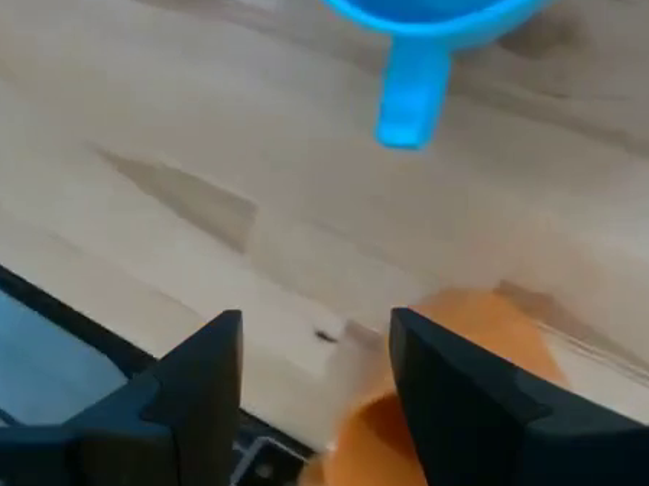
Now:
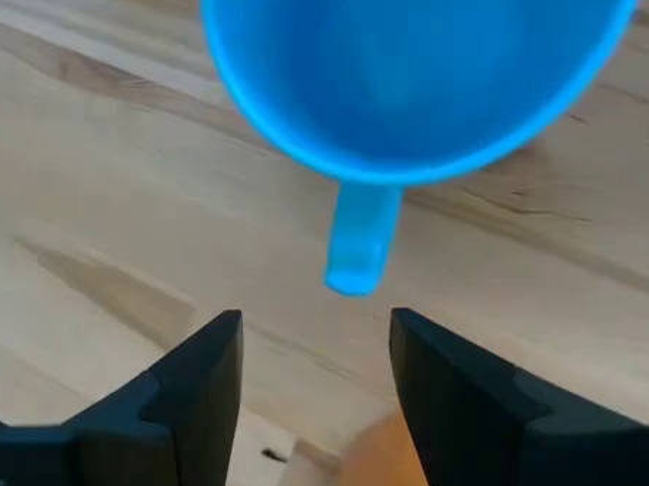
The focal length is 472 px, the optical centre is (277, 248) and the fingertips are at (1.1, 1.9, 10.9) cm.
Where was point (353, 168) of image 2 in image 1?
[400, 21]
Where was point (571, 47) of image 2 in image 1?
out of view
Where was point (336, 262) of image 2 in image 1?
[387, 118]
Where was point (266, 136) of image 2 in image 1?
out of view
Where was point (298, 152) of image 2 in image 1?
[351, 10]
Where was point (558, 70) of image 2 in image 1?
out of view
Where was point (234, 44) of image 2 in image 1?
out of view
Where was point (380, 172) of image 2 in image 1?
[424, 23]
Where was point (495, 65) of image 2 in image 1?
out of view
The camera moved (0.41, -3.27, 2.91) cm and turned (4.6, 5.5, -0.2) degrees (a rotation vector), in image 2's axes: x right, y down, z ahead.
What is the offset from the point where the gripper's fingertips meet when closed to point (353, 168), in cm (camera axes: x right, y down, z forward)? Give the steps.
Match in image 1: (400, 21)
Lens distortion: small
Without the rotation = (400, 21) rotated by (-4.6, -5.5, 0.2) degrees = (350, 70)
Parallax in y = 70 - 168 = -98 px
Pixels from centre = 70 - 248 = -178 px
Depth = (focal length * move down - pixels from centre * move ahead) / parallax = (472 * (-3.27) - (-178) * 2.91) / (-98) = (-1543.44 - (-517.98)) / (-98) = -1025.46 / (-98) = 10.5 cm
Right of the camera = (x - centre x) * depth / focal length = (353 - 277) * 10.5 / 472 = 1.7 cm
Down from the camera = (y - centre y) * depth / focal length = (168 - 248) * 10.5 / 472 = -1.8 cm
Offset = (right, down, depth) - fingertips = (1.7, -1.8, 10.5) - (1.1, 1.9, 10.9) = (0.6, -3.7, -0.4) cm
Between the fingers? no
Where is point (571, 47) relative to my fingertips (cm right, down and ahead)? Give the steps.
Match in image 1: out of view, so can't triangulate
Depth: about 10.1 cm
Right of the camera = (x - centre x) * depth / focal length = (571 - 277) * 10.1 / 472 = 6.3 cm
Down from the camera = (y - centre y) * depth / focal length = (47 - 248) * 10.1 / 472 = -4.3 cm
Offset = (right, down, depth) - fingertips = (6.3, -4.3, 10.1) - (1.1, 1.9, 10.9) = (5.2, -6.2, -0.8) cm
Between the fingers? no
